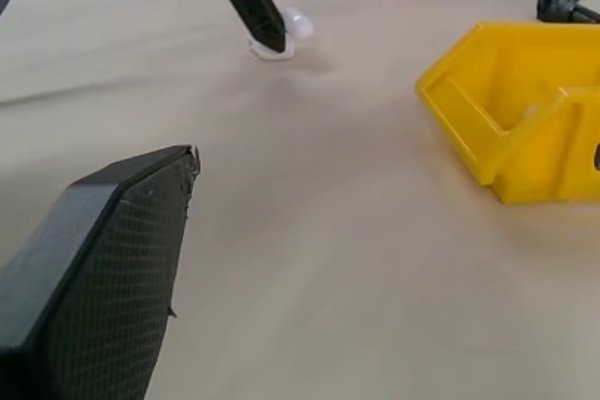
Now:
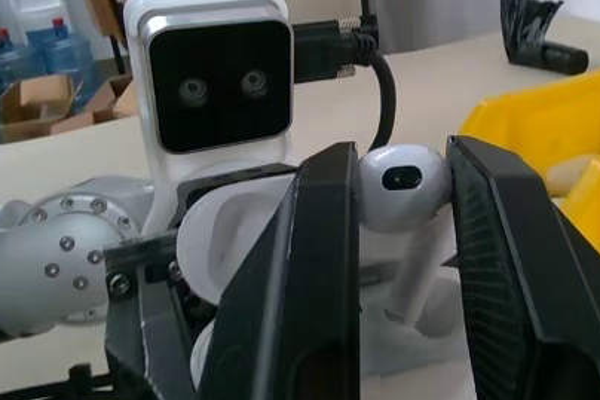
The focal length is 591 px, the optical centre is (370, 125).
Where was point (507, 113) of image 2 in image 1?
[500, 40]
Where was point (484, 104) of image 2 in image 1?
[480, 25]
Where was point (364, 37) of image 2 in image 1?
moved
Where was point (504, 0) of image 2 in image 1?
out of view
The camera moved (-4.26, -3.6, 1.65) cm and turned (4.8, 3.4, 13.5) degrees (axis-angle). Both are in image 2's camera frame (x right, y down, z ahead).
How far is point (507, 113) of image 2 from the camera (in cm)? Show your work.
Match in image 1: (500, 40)
Lens distortion: small
With the camera's turn undone = (500, 40) rotated by (-4.8, -3.4, -13.5) degrees = (446, 67)
Disparity in x = 446 - 507 = -61 px
Pixels from centre = 446 - 370 = 76 px
Depth = (focal length * move right - pixels from centre * move ahead) / disparity = (591 * (-4.26) - 76 * 1.65) / (-61) = (-2517.66 - 125.4) / (-61) = -2643.06 / (-61) = 43.3 cm
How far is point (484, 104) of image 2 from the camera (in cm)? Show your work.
Match in image 1: (480, 25)
Lens distortion: small
With the camera's turn undone = (480, 25) rotated by (-4.8, -3.4, -13.5) degrees = (423, 57)
Disparity in x = 423 - 484 = -61 px
Pixels from centre = 423 - 370 = 53 px
Depth = (focal length * move right - pixels from centre * move ahead) / disparity = (591 * (-4.26) - 53 * 1.65) / (-61) = (-2517.66 - 87.45) / (-61) = -2605.11 / (-61) = 42.7 cm
